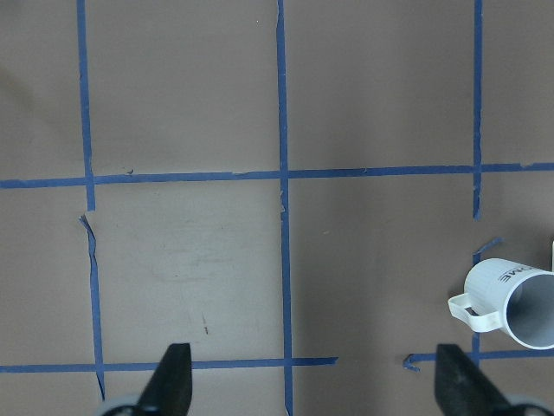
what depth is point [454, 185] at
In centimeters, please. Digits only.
50.1
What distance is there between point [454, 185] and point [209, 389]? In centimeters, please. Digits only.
40.3
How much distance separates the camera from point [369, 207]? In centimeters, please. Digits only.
50.2
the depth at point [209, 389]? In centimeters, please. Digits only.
51.6
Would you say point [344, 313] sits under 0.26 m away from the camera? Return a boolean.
false
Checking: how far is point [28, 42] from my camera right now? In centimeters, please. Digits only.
48.6
